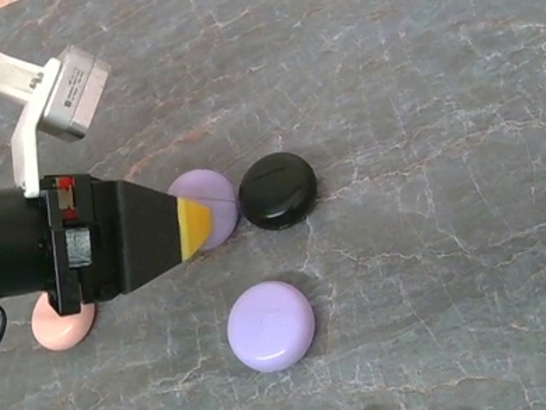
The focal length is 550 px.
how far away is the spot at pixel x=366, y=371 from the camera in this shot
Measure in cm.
Its depth is about 27.7 centimeters.
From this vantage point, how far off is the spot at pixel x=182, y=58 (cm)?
Somewhere near 45.2 centimeters.
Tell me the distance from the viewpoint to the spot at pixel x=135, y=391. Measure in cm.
32.9 centimeters, roughly.
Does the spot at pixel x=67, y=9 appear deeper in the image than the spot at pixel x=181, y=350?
yes
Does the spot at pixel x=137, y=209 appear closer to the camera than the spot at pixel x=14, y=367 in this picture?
yes
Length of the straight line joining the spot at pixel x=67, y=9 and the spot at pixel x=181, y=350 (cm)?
Looks like 42.0 centimeters.
